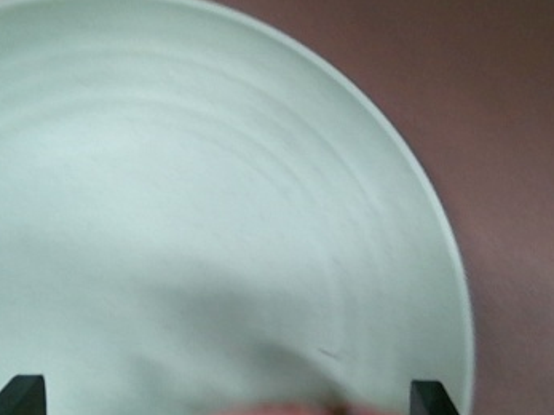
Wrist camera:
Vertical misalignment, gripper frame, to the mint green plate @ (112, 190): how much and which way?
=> up 47 mm
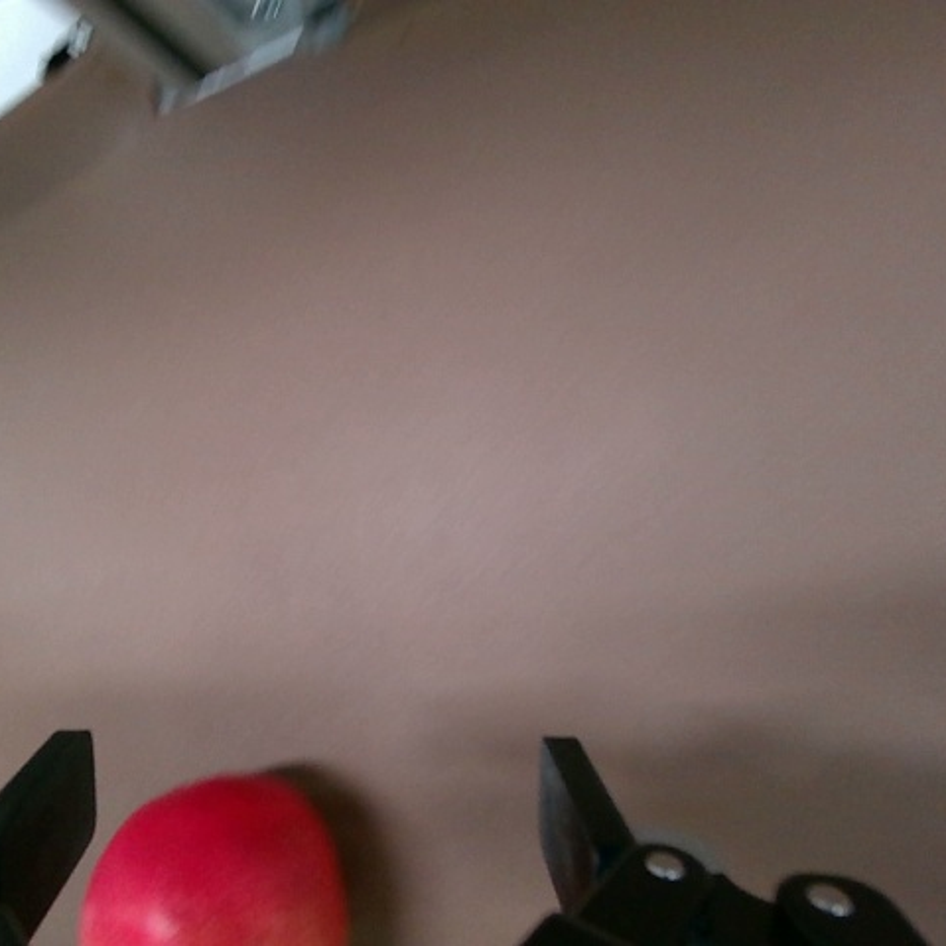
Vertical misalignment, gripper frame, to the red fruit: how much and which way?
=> down 48 mm
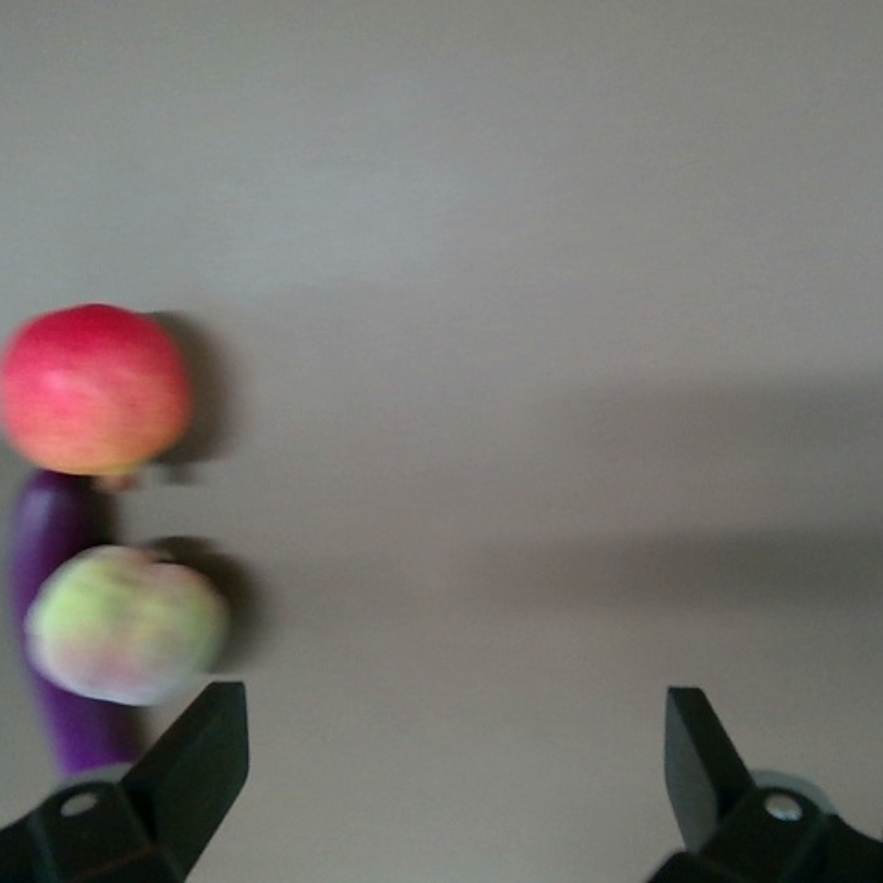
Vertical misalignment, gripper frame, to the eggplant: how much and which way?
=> down 120 mm
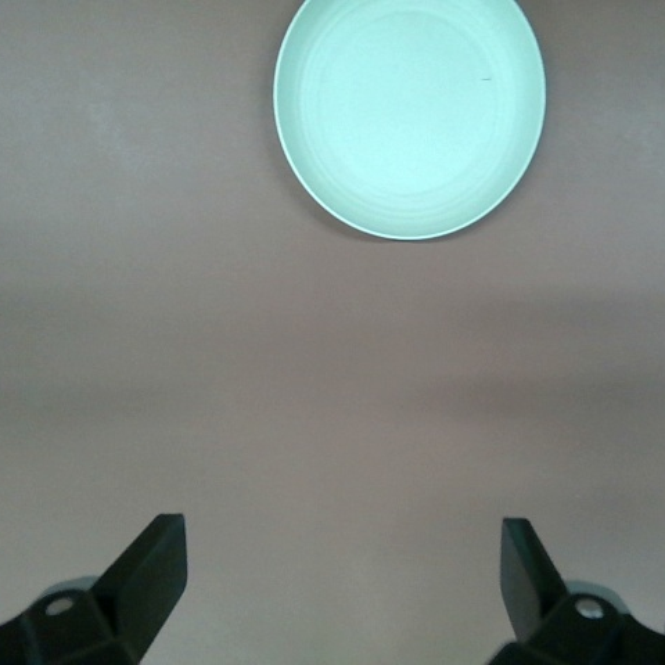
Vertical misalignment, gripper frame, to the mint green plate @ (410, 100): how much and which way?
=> up 226 mm
